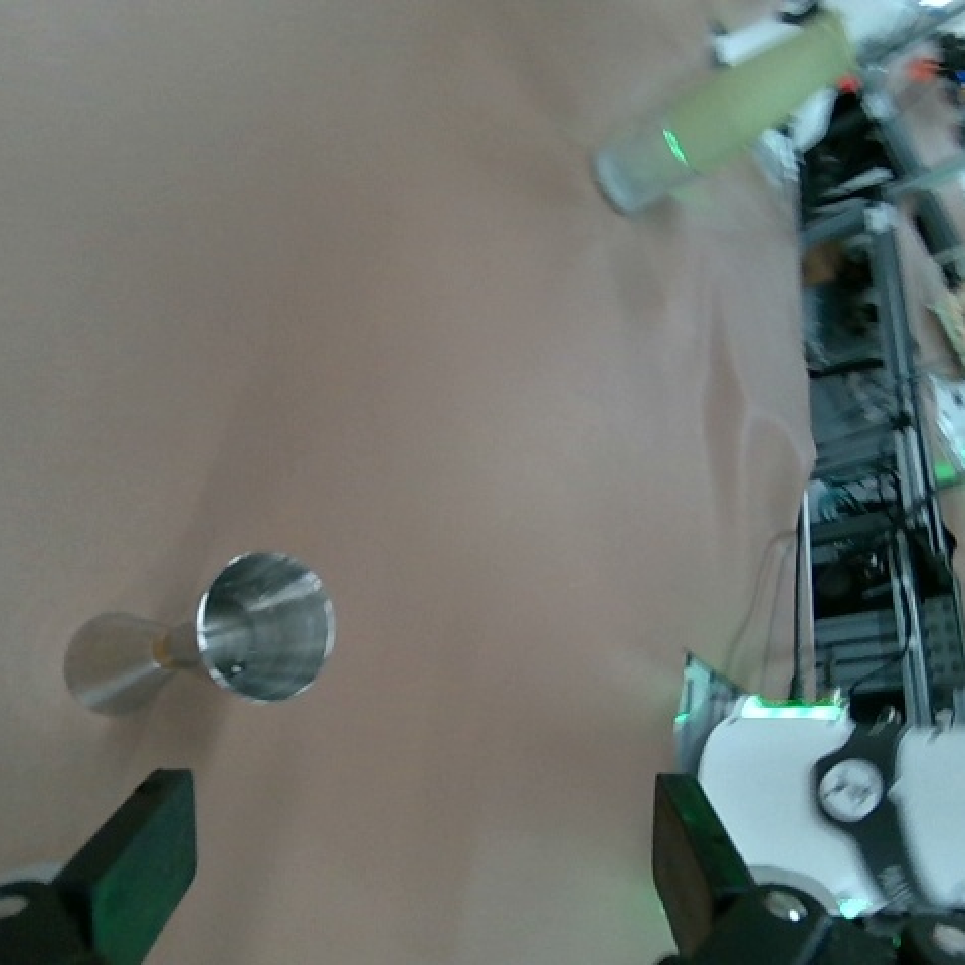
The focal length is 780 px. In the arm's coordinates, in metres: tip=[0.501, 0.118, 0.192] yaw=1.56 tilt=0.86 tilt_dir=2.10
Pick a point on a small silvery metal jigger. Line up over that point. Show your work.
Small silvery metal jigger: at (240, 632)
Spot straight below the gripper: (88, 770)
Offset right in the picture ~ 0.014 m
Offset up in the picture ~ 0.045 m
Picture right, in the arm's axes = (cos(yaw), sin(yaw)) = (cos(1.56), sin(1.56)) = (0.011, 1.000)
Picture up, in the arm's axes = (-sin(yaw), cos(yaw)) = (-1.000, 0.011)
Move = offset right * picture right + offset up * picture up = 0.014 * (0.011, 1.000) + 0.045 * (-1.000, 0.011) = (-0.045, 0.014) m
Goal = tip + move = (0.501, 0.118) + (-0.045, 0.014) = (0.456, 0.132) m
Length of the move = sqrt((-0.045)**2 + 0.014**2) = 0.047 m
Lined up before moving (within 0.02 m)? 0.047 >= 0.02, so no
